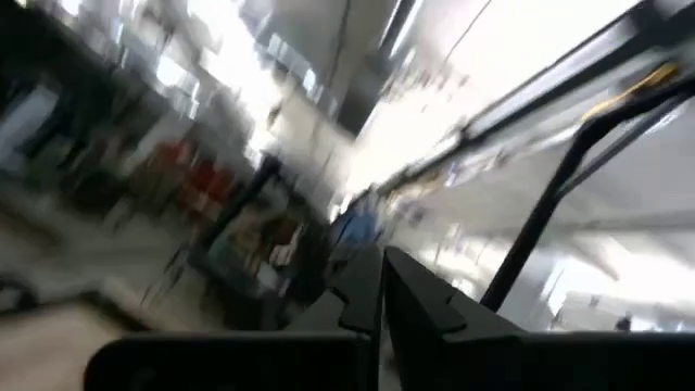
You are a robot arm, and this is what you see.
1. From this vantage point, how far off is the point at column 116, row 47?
Approx. 331.9 cm.
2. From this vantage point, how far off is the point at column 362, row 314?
Approx. 6.4 cm.
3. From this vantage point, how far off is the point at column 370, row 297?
Approx. 7.1 cm.
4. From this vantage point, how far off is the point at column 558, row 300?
Approx. 385.9 cm.
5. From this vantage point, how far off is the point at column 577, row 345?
Approx. 3.5 cm.
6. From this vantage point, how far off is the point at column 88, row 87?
Approx. 313.7 cm.
